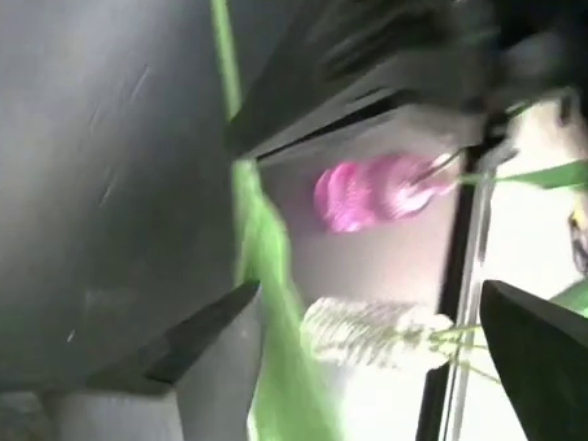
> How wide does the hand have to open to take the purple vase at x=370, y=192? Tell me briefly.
Close to 2.2in.
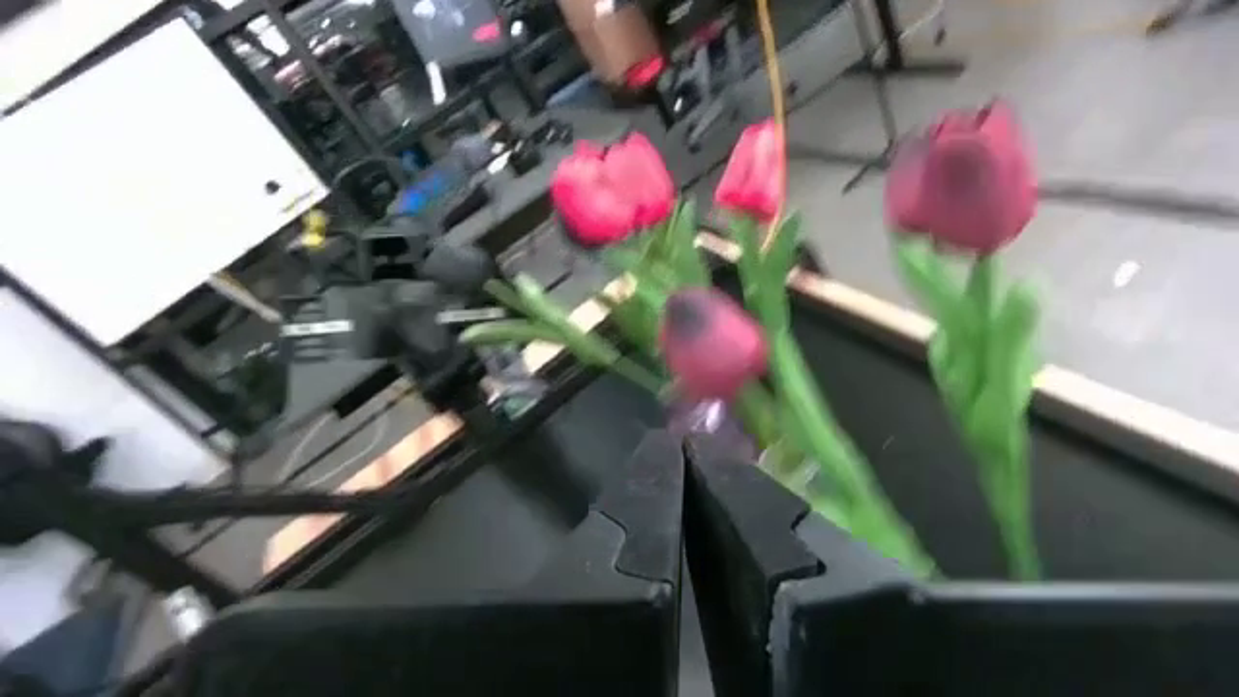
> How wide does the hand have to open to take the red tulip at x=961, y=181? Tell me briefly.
Close to 1.8in.
